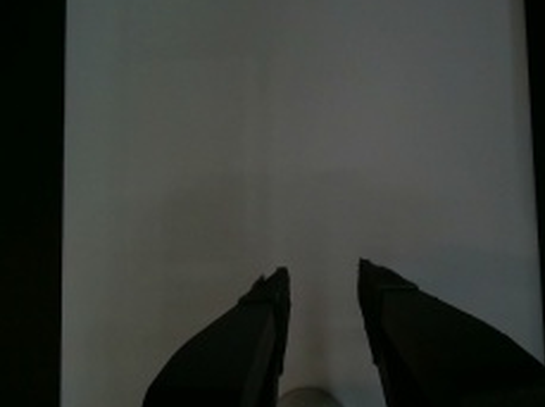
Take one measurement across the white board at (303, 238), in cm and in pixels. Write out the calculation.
Actual size ≈ 27.5 cm
Edge pixels: (65, 238), (536, 238)
Apparent size = 536 − 65 = 471 px
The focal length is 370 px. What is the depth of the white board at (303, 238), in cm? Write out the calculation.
Depth = focal length × actual size / apparent size = 370 × 27.5 / 471 = 21.6 cm
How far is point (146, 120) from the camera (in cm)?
22.5
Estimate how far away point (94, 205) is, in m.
0.23
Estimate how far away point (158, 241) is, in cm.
22.0
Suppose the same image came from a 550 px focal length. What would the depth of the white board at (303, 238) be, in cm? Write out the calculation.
Depth = focal length × actual size / apparent size = 550 × 27.5 / 471 = 32.1 cm
